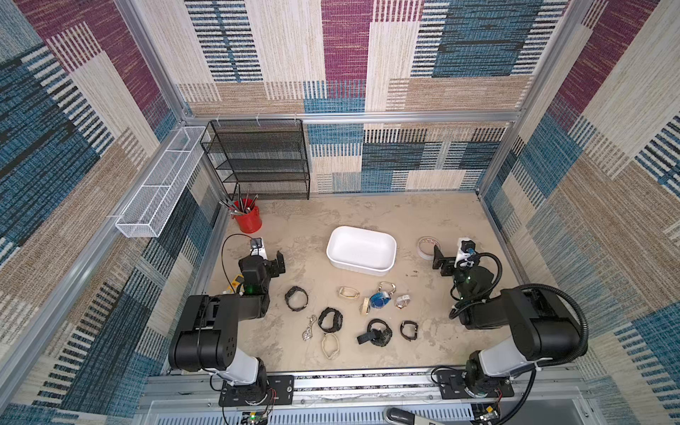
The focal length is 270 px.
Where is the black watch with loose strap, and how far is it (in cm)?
(380, 334), 80.8 cm
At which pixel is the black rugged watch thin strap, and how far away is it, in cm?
(296, 298), 92.3 cm
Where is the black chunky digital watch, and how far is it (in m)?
(329, 320), 0.872 m
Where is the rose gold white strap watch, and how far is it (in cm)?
(400, 302), 90.0 cm
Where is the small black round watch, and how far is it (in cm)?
(409, 329), 85.8 cm
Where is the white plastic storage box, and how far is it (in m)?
(360, 251), 1.030 m
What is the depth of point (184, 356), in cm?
44.3
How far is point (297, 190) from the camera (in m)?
1.252
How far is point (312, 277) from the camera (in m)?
0.972
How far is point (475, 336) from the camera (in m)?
0.844
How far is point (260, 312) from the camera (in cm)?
69.6
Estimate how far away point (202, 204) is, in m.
1.089
